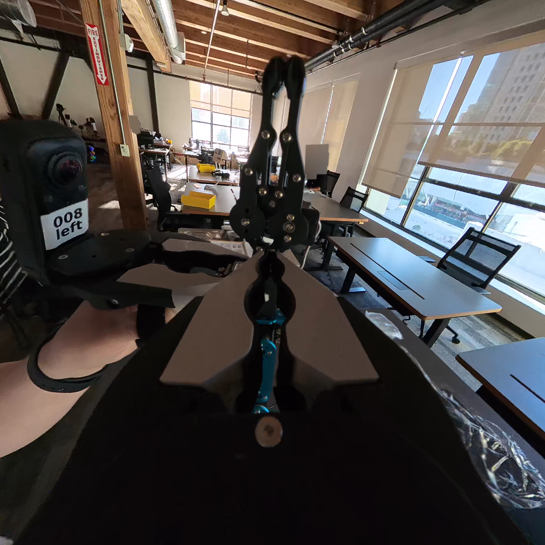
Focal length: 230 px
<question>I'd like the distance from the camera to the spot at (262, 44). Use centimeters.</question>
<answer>485.5 cm</answer>
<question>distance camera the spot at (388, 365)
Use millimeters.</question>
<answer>68 mm</answer>
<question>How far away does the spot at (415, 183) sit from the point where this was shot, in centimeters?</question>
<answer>388.4 cm</answer>
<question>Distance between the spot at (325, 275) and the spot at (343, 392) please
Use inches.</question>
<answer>119.3 in</answer>
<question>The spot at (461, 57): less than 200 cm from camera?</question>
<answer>No</answer>
